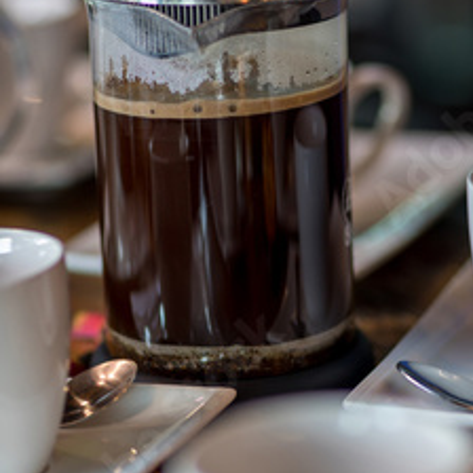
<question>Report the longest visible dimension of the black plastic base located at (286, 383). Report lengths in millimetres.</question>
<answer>Around 110 millimetres, longest side.</answer>
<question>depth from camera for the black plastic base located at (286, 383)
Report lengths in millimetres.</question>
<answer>810 millimetres, roughly.</answer>
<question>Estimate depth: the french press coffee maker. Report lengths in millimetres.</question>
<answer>About 783 millimetres.</answer>
